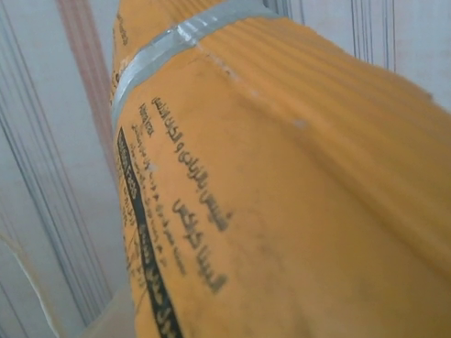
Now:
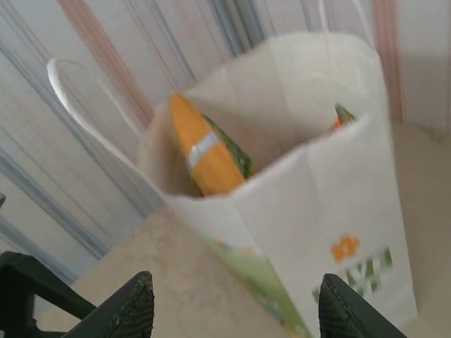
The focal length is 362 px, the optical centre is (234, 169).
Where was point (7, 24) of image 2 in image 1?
[23, 108]
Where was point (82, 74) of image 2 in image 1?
[86, 179]
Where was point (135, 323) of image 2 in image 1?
on the gripper
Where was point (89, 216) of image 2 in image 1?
out of view
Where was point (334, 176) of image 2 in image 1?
out of view
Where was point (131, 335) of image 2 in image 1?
on the gripper
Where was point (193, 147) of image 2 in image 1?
out of view
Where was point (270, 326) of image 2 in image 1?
out of view
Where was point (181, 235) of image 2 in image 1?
out of view
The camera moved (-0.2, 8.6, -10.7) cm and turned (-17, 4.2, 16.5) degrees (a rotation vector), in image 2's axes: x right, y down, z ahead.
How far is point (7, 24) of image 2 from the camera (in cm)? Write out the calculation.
In image 1: (23, 108)
Lens distortion: small
Without the rotation = (23, 108) rotated by (17, -4.2, -16.5) degrees = (-58, 62)
Shift in x = -58 − 7 = -65 px
Pixels from centre = -58 − 234 = -292 px
Depth = (focal length × move right − pixels from centre × move ahead) ÷ shift = (362 × (-0.2) − (-292) × (-10.7)) ÷ (-65) = (-72.4 − 3124.4) ÷ (-65) = -3196.8 ÷ (-65) = 49.2 cm
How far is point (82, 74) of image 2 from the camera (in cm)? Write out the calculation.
In image 1: (86, 179)
Lens distortion: small
Without the rotation = (86, 179) rotated by (17, -4.2, -16.5) degrees = (45, 118)
Shift in y = 118 − 74 = 44 px
Pixels from centre = 118 − 169 = -51 px
Depth = (focal length × move down − pixels from centre × move ahead) ÷ shift = (362 × 8.6 − (-51) × (-10.7)) ÷ 44 = (3113.2 − 545.7) ÷ 44 = 2567.5 ÷ 44 = 58.4 cm
